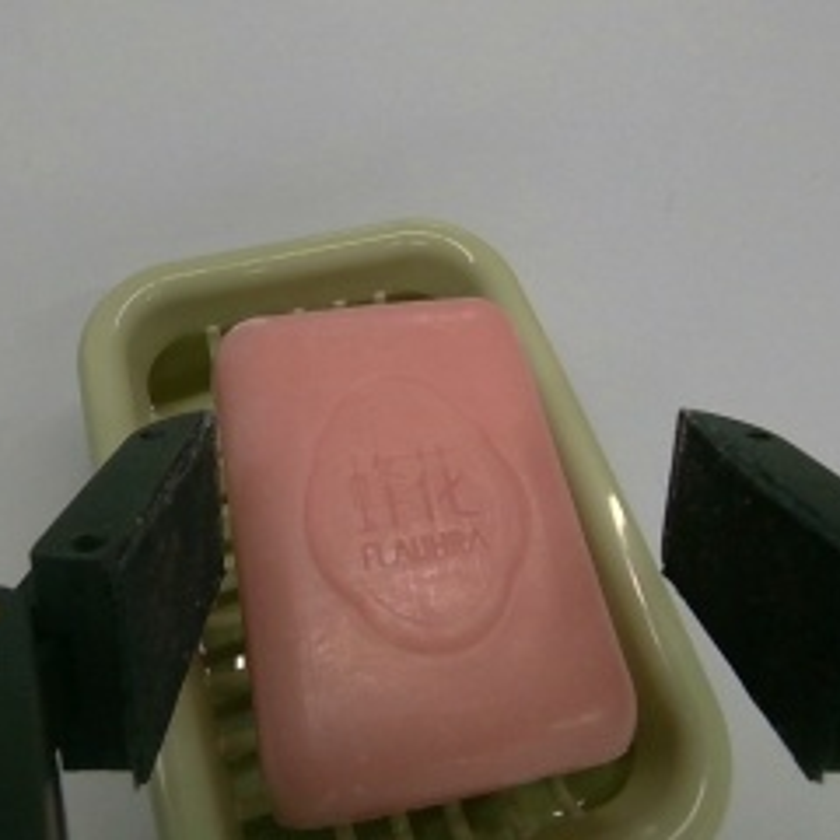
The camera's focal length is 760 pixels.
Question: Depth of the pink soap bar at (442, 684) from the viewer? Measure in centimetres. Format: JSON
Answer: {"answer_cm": 9.9}

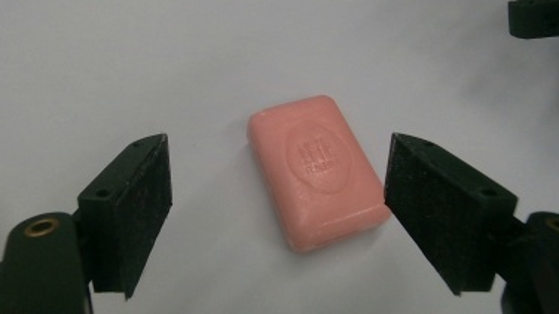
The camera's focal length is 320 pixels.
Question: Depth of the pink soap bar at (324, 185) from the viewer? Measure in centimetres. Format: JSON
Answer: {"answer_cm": 15.6}

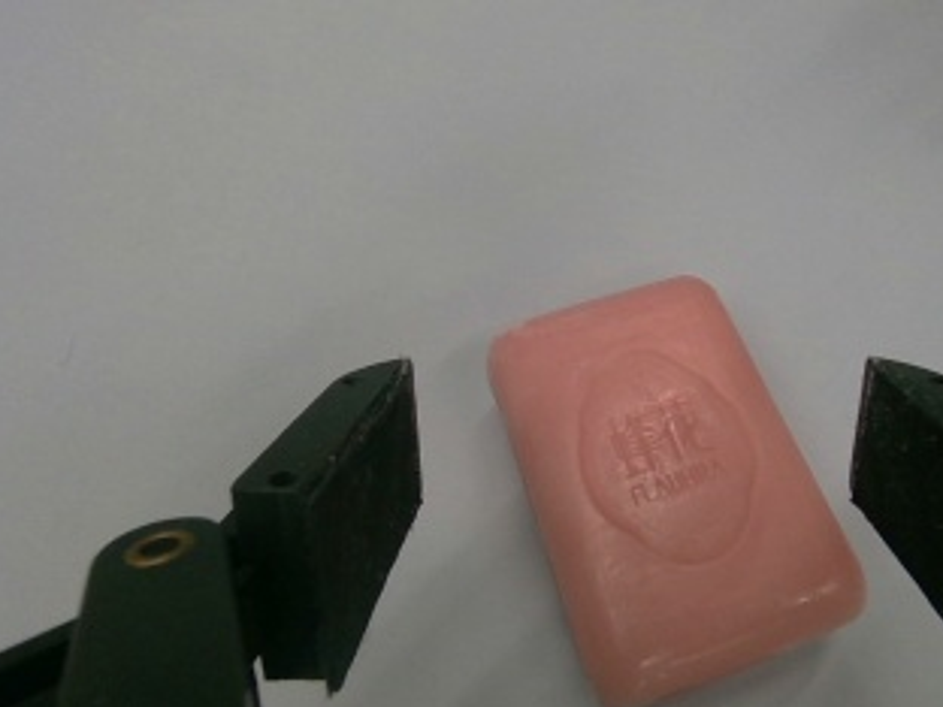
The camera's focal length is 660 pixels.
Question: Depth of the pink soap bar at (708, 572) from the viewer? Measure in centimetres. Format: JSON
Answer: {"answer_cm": 11.4}

